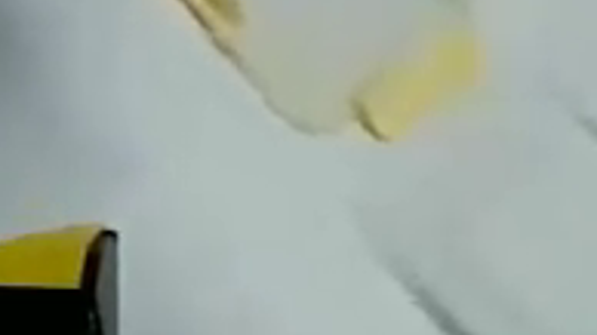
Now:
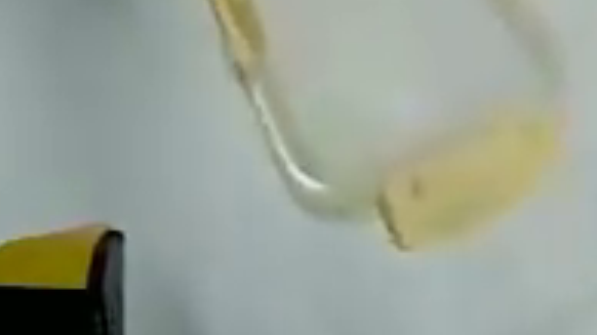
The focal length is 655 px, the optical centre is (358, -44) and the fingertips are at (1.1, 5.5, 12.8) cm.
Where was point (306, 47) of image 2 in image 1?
[268, 21]
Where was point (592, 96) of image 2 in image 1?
[500, 22]
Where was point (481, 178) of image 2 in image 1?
[427, 93]
